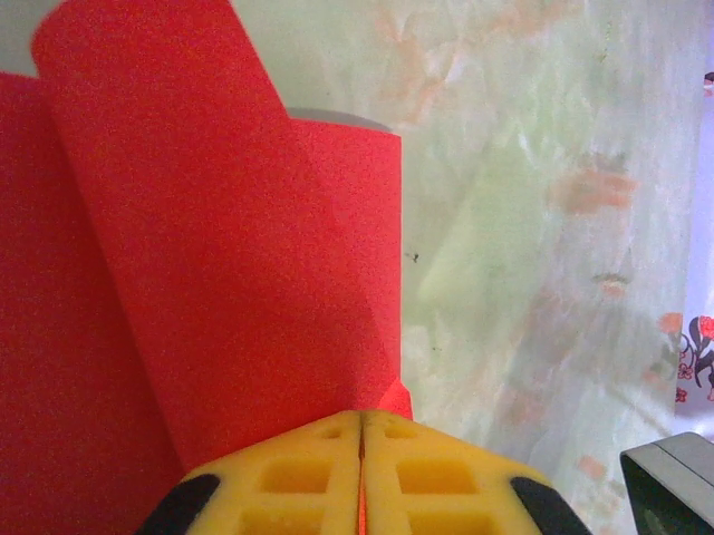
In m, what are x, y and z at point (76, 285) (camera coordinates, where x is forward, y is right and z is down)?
(0.057, -0.037, 0.002)

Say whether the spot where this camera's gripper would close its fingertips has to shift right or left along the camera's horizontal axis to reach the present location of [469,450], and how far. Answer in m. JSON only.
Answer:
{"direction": "right", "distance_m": 0.017}

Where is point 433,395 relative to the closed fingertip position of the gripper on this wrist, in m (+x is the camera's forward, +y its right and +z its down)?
(0.031, 0.021, 0.007)

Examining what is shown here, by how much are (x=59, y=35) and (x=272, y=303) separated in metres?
0.047

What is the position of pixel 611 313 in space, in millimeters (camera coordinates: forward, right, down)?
(264, 155, 28)

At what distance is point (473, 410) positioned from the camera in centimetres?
14.4

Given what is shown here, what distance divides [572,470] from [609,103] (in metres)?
0.196

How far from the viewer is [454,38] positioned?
0.119m

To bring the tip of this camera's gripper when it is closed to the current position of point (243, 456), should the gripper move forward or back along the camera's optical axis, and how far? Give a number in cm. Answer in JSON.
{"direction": "back", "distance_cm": 2.6}

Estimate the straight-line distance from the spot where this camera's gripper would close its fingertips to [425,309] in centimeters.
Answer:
3.5

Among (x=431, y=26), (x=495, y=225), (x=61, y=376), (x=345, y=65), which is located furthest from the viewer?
(x=495, y=225)

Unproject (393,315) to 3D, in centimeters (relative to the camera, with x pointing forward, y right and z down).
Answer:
(10.6, 0.9, 1.2)

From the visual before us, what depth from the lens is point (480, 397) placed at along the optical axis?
14.7cm

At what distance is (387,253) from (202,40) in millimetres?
56

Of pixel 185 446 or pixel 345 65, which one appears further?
pixel 345 65

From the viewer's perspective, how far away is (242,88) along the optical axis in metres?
0.068

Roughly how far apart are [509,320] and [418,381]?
56mm

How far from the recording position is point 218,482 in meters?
0.063

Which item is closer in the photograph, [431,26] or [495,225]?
[431,26]

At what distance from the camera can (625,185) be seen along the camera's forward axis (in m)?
0.264

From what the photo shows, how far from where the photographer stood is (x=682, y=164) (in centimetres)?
41.1

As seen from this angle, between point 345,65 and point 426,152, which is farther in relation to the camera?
point 426,152

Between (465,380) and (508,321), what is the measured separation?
3.2 cm

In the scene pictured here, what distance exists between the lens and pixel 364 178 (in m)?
0.092

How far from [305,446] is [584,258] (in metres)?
0.191

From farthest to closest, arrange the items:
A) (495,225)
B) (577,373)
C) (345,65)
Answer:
1. (577,373)
2. (495,225)
3. (345,65)

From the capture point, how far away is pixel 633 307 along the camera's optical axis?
1.002 feet
